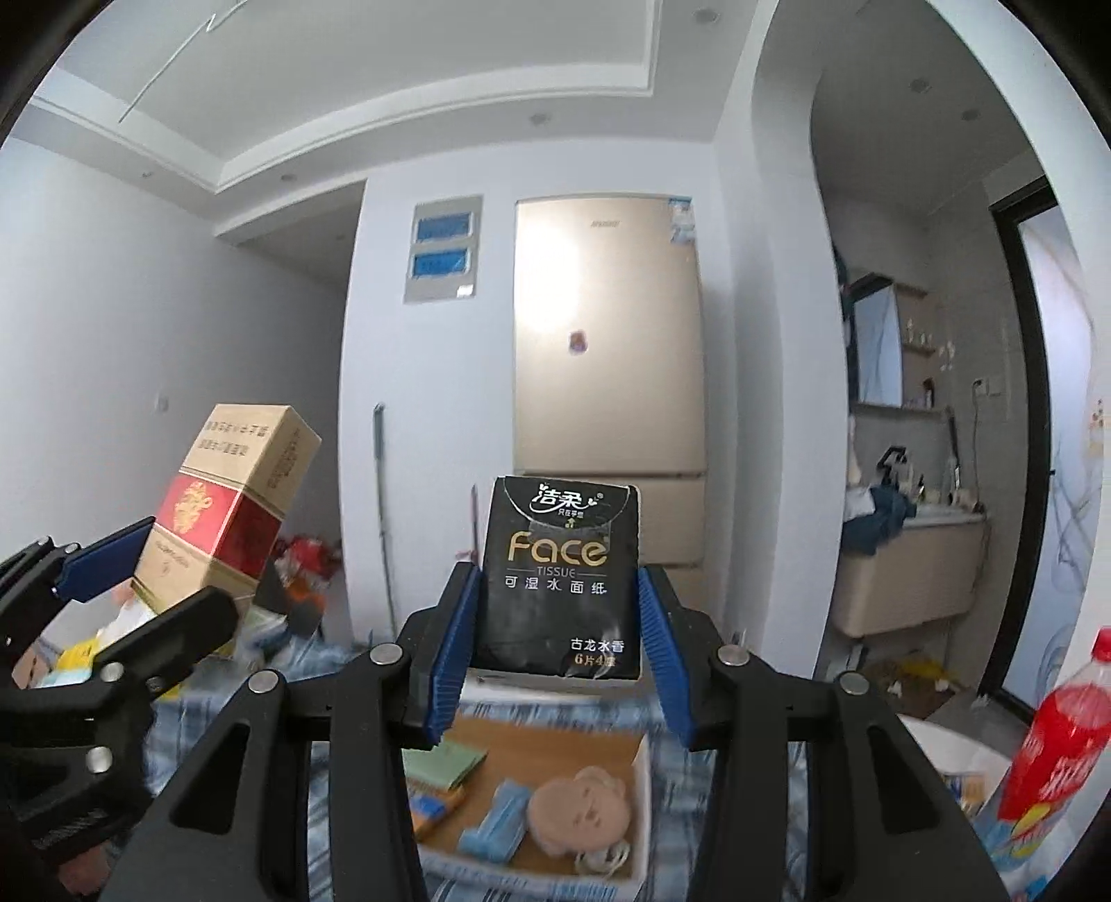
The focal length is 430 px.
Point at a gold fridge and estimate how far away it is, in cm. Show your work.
Location: (607, 333)
Opposite edges: (513, 400), (704, 400)
Size in pixels = 704 - 513 = 191 px
Real size: about 51.2 cm
Depth = focal length * real size / size in pixels = 430 * 51.2 / 191 = 115.3 cm
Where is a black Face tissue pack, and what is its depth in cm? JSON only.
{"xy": [559, 576], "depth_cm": 11.6}
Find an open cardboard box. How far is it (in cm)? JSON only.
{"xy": [641, 776], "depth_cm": 30.3}
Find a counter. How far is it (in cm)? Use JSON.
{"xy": [910, 563], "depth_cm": 104.4}
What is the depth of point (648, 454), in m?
1.104
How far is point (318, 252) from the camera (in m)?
2.556
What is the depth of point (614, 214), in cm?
107.2
